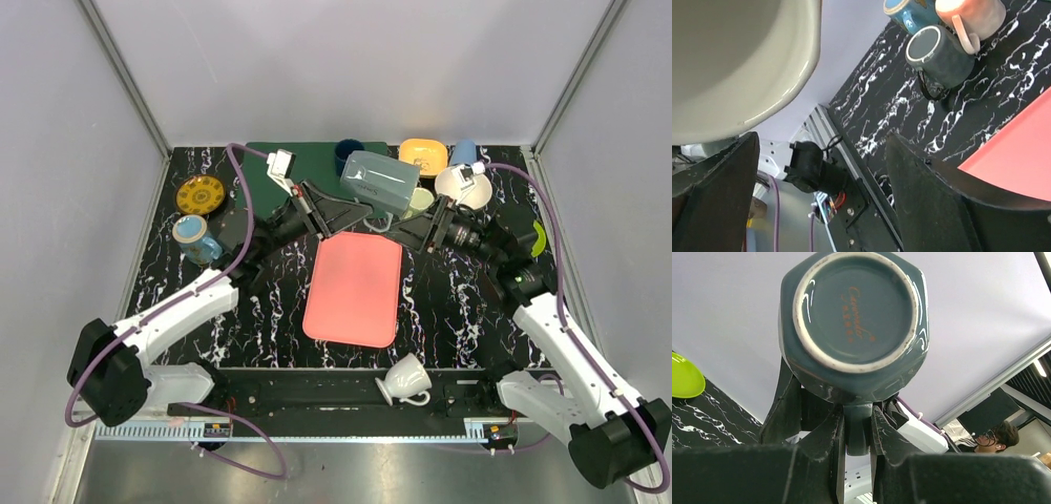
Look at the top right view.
How much more must the gripper move forward for its fingers to be level with the pink mug located at column 968, row 5?
A: 108 mm
B: 191 mm
C: 341 mm
=> C
distance left right from fingers to the pink mug located at column 968, row 5?
A: right: 235 mm
B: left: 235 mm
=> A
